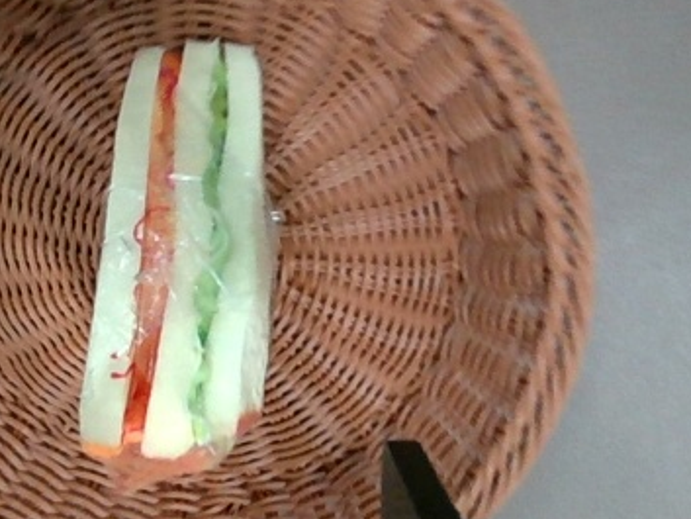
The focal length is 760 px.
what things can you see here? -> there's a wrapped sandwich, a woven basket, a grey surface and part of a dark gripper.
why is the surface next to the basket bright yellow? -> it isn't yellow, the surface beside the basket is grey.
For this image, is the camera closer to the spot at [184, 8] or not, when compared with the sandwich seen at [177, 261]? -> No.
In this picture, how far from the camera is the spot at [308, 51]? (Unit: inches) -> 11.5 inches.
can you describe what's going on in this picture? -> a wrapped sandwich with white bread and red and green fillings is lying in a round, brown woven basket. the basket sits on a plain grey surface. a dark gripper finger pokes in at the bottom edge.
